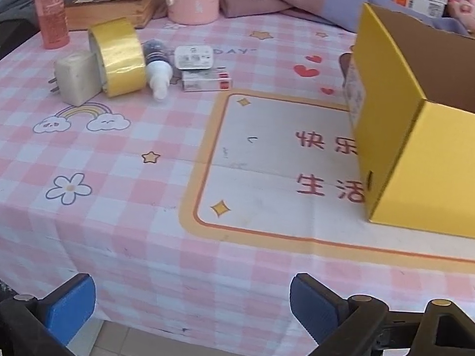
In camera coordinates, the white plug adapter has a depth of 36.5cm.
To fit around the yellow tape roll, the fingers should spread 4.7cm.
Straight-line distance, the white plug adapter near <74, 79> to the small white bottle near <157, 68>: 9.1cm.
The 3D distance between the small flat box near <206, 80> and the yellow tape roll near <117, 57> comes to 10.4cm.
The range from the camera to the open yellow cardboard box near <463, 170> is 20.9cm.
